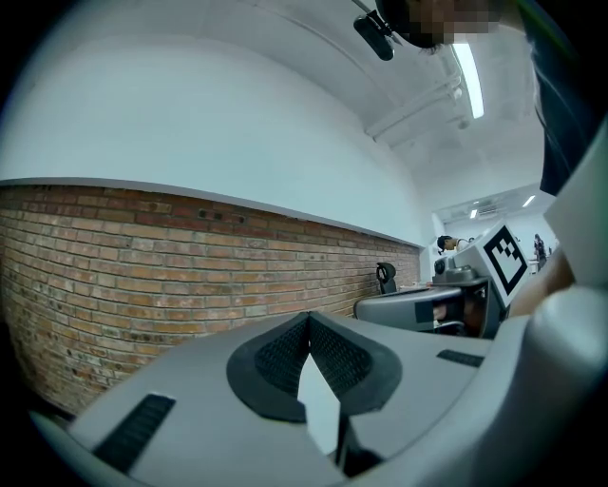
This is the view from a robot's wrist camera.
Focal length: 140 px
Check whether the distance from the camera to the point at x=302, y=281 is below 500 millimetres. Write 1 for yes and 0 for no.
0
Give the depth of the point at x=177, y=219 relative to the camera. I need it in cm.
51.8 centimetres
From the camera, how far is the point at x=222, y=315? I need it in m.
0.572 metres
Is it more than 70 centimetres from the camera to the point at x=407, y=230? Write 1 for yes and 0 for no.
1
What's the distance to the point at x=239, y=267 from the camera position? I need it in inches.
25.9 inches
